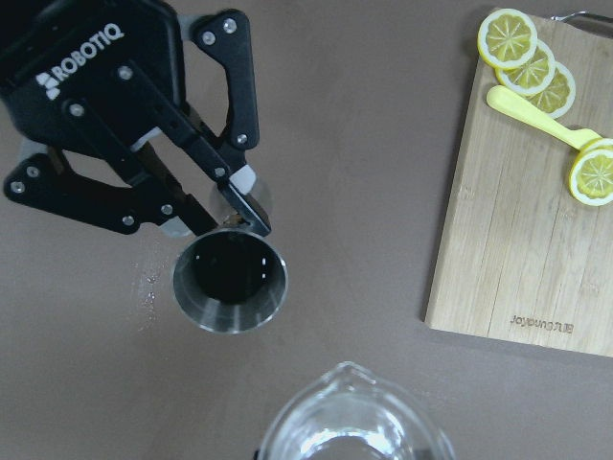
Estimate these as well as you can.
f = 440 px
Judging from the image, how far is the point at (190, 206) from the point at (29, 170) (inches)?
2.6in.
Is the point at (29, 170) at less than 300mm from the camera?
Yes.
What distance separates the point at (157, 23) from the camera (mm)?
168mm.
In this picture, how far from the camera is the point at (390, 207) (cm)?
46.3cm.
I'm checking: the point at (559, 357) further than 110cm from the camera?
No.
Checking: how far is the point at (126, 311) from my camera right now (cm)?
45.3cm.
